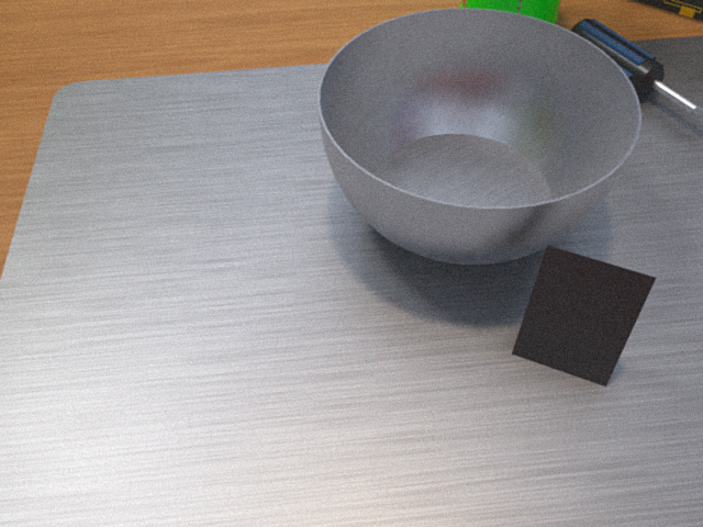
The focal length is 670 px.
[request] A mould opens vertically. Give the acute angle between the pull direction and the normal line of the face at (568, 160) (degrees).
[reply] ~56 deg
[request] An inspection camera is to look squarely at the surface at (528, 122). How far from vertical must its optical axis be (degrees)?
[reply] ~57 deg
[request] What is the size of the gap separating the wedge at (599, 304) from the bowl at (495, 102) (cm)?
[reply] ~1.0 centimetres
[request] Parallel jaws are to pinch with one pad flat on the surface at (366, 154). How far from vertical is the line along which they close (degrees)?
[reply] ~52 deg
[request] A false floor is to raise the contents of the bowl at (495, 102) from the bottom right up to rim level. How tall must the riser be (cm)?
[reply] ~6.3 centimetres
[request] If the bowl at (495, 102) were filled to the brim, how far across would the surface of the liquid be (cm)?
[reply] ~14.2 centimetres
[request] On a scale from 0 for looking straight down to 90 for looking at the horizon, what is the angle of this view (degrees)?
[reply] ~39 deg
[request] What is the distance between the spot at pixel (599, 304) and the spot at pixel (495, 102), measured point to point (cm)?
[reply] ~15.1 centimetres
